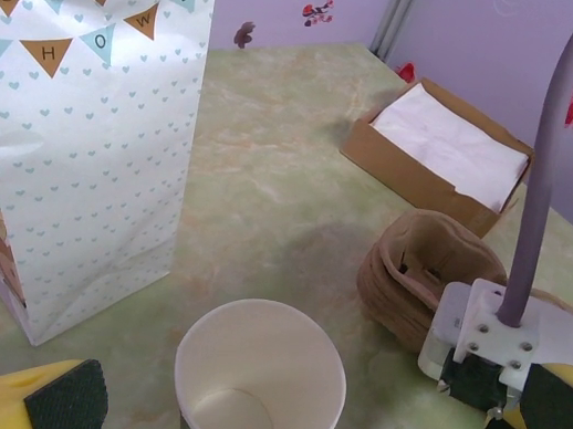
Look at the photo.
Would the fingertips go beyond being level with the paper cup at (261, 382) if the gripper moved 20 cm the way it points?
Yes

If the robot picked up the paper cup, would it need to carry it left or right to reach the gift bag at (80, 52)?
left

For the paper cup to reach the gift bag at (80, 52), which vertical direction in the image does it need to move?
up

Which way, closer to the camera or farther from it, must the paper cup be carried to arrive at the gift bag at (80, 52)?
closer

